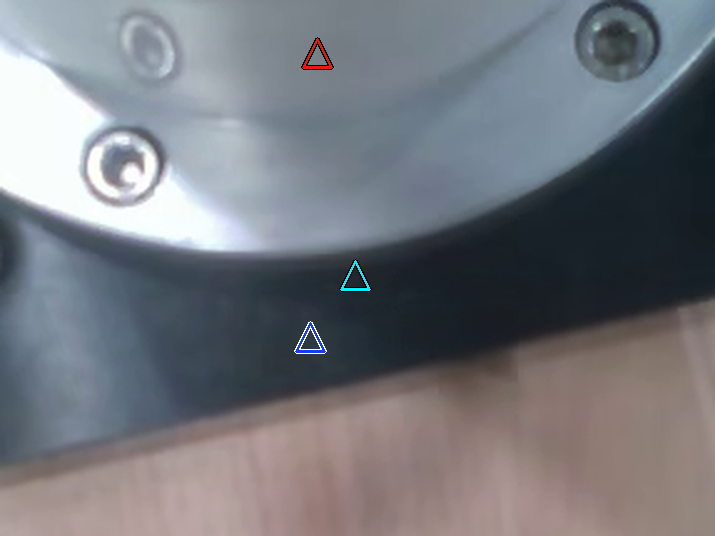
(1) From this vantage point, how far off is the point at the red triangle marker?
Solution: 6.2 inches
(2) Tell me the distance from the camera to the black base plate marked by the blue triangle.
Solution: 6.6 inches
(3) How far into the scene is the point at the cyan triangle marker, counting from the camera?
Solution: 6.6 inches
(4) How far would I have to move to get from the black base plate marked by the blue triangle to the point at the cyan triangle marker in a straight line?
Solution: 0.3 inches
